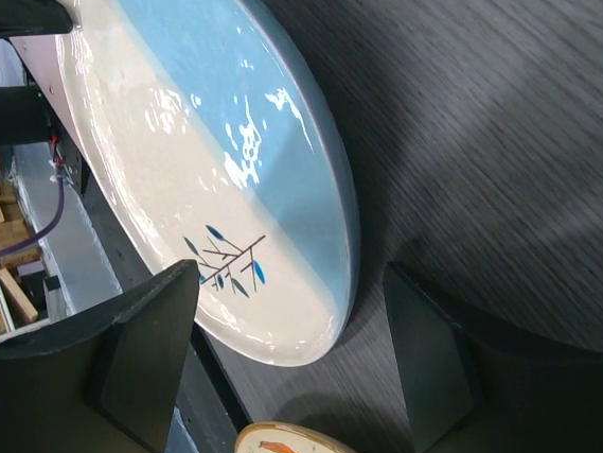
- depth at the surface at (552,155): 4 inches
- depth to the surface at (431,10): 5 inches
- closer to camera (the surface at (364,271) vs the surface at (101,48)): The surface at (364,271)
